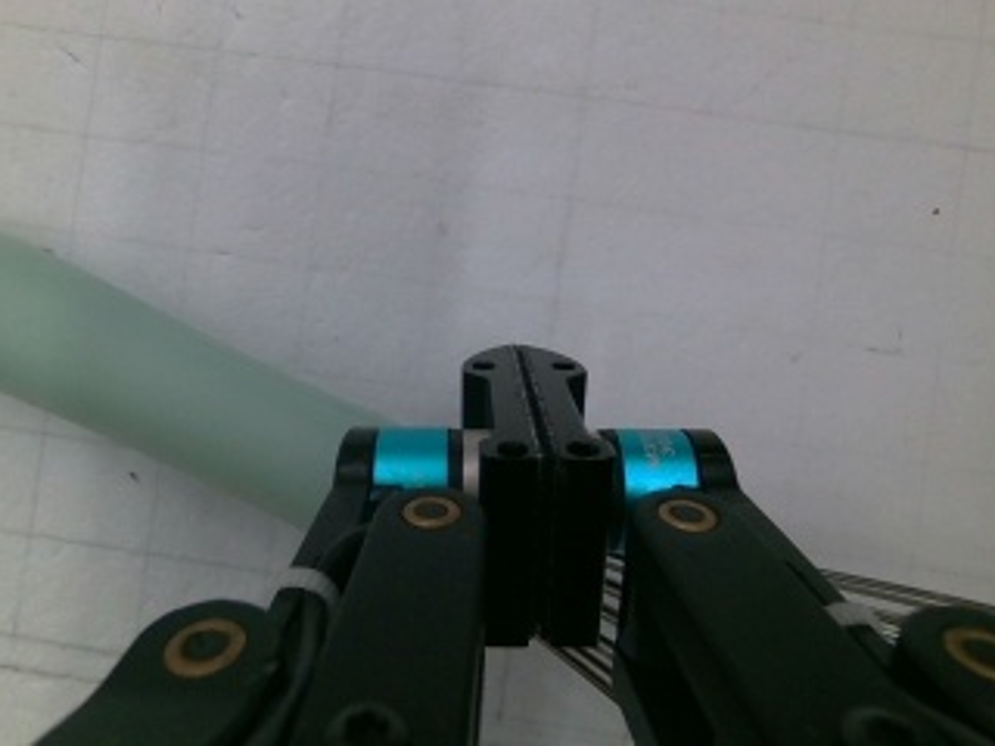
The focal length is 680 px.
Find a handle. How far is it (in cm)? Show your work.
Pixel: (73, 352)
Opposite edges: (40, 407), (99, 281)
Size in the image = √((99 - 40)² + (407 - 281)²) = 139 px
Real size ≈ 2.5 cm
Distance from the camera = focal length × real size / size in the image = 680 × 2.5 / 139 = 12.2 cm
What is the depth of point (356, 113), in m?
0.13
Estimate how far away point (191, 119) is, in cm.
13.0
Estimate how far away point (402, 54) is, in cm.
12.9
